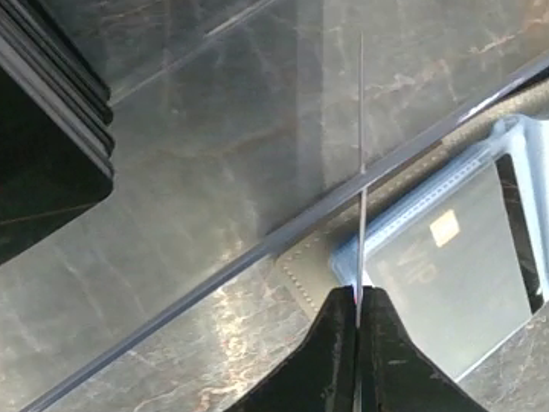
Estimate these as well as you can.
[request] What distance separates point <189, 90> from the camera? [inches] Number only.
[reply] 5.9
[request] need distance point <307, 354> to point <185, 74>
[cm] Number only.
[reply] 7.2
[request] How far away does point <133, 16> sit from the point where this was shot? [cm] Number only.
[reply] 13.6
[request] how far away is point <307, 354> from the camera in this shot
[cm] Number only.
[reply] 10.3
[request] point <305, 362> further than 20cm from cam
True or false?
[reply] False
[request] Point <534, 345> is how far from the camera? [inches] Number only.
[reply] 11.0
